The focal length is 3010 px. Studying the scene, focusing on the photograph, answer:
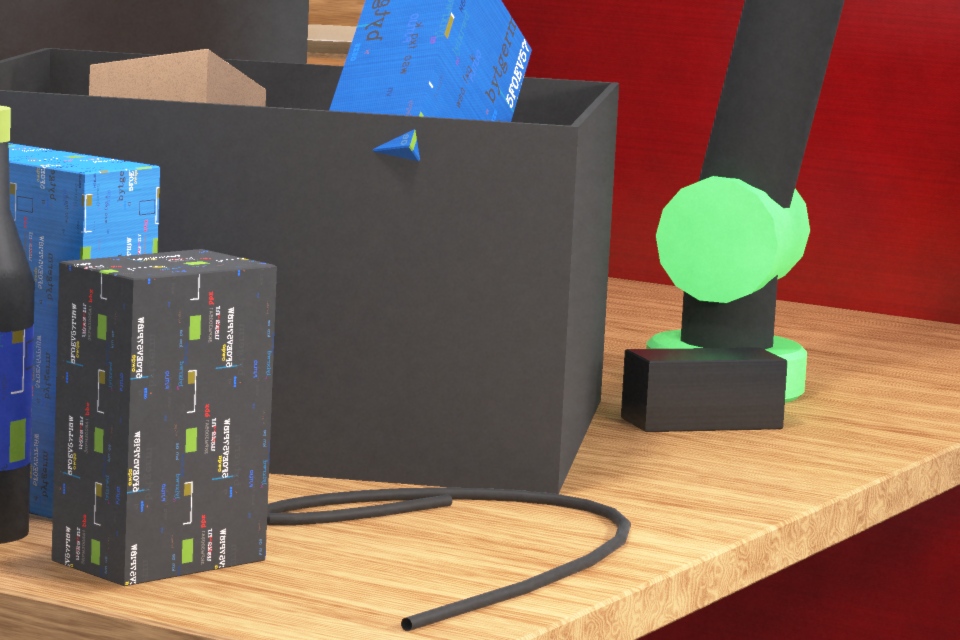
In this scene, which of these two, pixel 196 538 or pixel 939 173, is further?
pixel 939 173

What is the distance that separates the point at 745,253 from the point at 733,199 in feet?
0.125

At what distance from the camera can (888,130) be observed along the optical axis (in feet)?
8.130

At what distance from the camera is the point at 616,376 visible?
7.114 ft

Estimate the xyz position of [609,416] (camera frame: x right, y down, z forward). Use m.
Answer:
(0.087, 0.065, 2.025)

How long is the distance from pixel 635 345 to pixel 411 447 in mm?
533

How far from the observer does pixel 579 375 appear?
6.172 feet

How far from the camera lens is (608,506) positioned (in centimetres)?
173.4

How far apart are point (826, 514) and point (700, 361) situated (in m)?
0.210

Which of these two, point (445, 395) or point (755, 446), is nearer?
point (445, 395)

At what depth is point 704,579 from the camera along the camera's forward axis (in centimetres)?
165.8

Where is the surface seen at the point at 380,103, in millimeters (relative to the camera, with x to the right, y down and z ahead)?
(-59, -129, 1787)

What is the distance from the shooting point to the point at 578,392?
188.3 centimetres

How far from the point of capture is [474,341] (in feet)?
5.827

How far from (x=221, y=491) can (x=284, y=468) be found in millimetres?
233

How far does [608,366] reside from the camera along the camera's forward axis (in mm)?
2205

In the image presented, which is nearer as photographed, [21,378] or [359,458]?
[21,378]

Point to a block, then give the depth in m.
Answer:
(703, 389), 1.986 m
